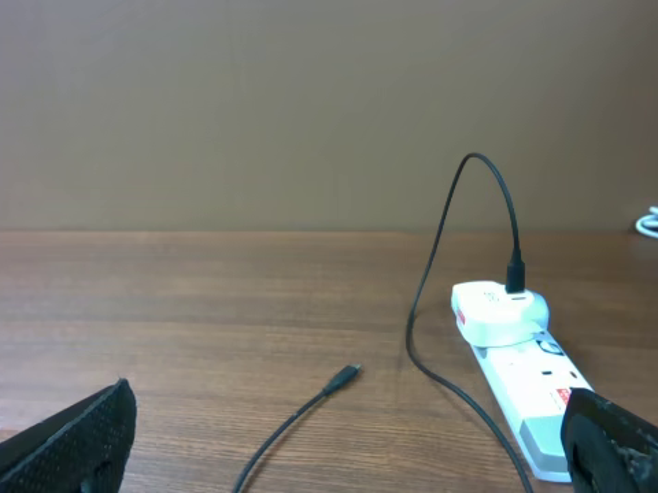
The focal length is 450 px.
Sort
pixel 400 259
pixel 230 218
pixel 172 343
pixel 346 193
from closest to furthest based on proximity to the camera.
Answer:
pixel 172 343 → pixel 400 259 → pixel 346 193 → pixel 230 218

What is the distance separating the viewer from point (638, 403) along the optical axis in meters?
0.315

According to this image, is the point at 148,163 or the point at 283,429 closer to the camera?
the point at 283,429

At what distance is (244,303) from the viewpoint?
0.481 metres

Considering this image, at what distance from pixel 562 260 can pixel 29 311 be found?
0.607m

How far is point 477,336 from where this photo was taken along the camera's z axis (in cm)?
34.1

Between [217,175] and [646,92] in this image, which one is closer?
[646,92]

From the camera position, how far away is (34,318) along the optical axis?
485 millimetres

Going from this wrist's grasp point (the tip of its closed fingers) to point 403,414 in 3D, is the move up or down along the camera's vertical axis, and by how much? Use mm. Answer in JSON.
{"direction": "down", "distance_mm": 89}

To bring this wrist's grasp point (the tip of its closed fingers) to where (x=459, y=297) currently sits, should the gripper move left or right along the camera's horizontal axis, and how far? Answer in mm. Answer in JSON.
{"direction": "right", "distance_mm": 107}

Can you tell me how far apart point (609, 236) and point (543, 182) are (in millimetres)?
110

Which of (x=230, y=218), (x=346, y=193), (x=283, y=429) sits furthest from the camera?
(x=230, y=218)

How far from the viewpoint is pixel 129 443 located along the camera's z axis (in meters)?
0.096

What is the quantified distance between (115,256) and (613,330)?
0.592 metres

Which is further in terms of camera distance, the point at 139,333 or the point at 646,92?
the point at 646,92

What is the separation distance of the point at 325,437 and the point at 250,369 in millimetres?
101

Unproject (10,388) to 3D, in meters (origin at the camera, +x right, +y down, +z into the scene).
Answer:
(-0.269, 0.120, 0.386)

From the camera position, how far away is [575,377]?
31.4 centimetres

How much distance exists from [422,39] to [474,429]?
1.423 feet

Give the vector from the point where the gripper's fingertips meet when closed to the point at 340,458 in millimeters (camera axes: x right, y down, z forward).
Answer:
(4, 106, 200)

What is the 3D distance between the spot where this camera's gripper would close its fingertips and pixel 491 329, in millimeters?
270

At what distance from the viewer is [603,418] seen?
3.08 inches

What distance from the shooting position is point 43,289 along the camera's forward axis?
0.541m

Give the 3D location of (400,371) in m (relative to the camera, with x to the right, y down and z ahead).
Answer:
(0.060, 0.104, 0.366)

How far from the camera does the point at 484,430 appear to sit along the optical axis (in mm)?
304

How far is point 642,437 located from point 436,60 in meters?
0.534

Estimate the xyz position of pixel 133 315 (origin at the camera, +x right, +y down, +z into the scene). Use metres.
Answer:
(-0.205, 0.073, 0.476)
